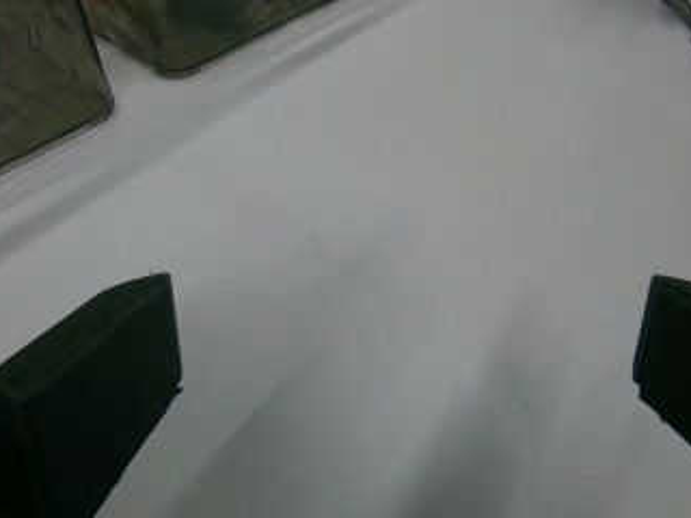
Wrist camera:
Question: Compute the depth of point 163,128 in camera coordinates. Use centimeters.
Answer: about 18 cm

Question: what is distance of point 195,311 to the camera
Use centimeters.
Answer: about 14 cm

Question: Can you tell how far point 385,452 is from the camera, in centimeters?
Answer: about 12 cm

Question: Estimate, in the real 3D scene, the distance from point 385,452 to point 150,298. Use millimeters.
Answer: about 74 mm

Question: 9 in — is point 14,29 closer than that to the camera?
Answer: yes

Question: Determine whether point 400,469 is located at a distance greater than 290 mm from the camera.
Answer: no

